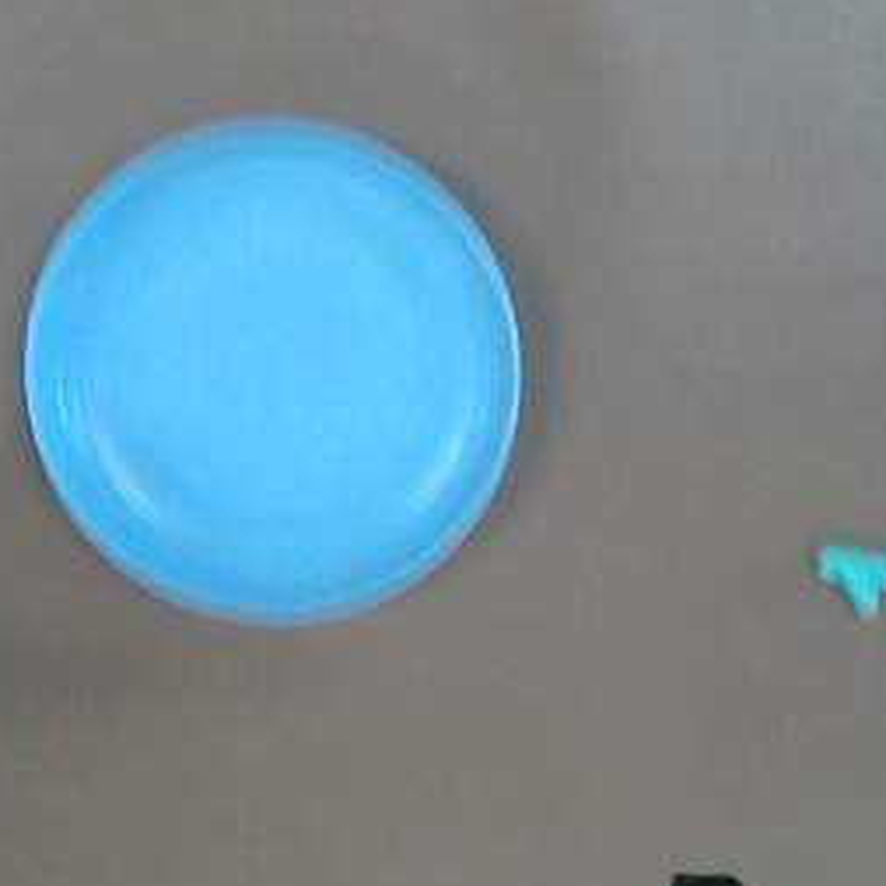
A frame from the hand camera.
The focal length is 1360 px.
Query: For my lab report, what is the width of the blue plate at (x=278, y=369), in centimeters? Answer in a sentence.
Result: The blue plate at (x=278, y=369) measures 19.9 cm across.
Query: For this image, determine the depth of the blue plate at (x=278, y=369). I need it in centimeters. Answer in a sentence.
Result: From the lens, the blue plate at (x=278, y=369) is about 55.8 cm away.
